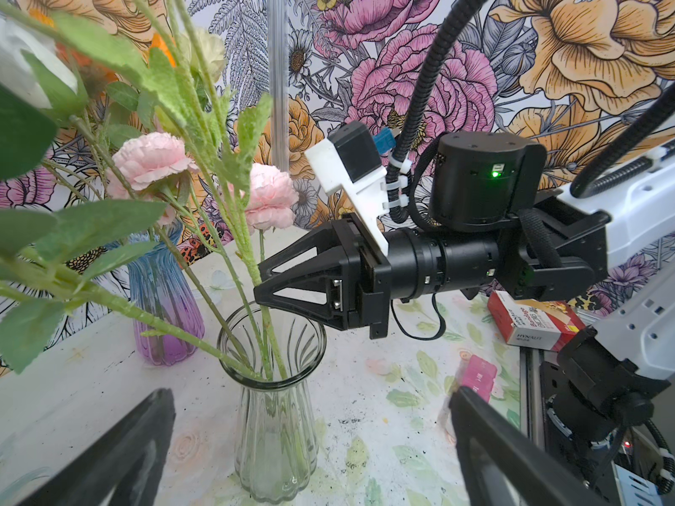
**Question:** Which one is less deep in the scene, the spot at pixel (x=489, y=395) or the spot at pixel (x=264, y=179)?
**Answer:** The spot at pixel (x=264, y=179) is nearer the lens.

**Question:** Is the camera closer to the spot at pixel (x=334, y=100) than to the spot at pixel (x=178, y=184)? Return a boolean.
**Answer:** False

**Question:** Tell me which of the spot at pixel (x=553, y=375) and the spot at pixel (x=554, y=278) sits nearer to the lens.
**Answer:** Going with the spot at pixel (x=554, y=278).

